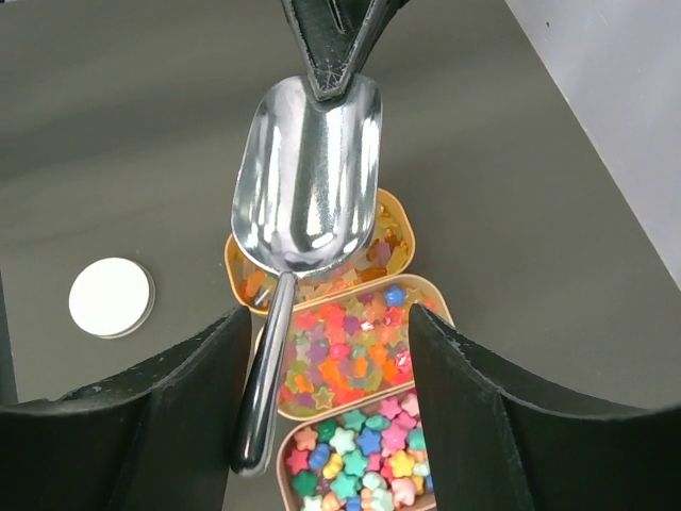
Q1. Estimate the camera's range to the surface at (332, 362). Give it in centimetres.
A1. about 41.4 centimetres

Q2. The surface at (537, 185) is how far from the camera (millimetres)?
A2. about 496 millimetres

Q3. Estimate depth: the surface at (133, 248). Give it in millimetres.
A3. about 457 millimetres

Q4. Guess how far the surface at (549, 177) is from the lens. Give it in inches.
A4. about 19.7 inches

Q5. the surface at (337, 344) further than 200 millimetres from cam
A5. yes

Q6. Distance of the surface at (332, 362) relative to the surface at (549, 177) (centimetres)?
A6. about 34.1 centimetres

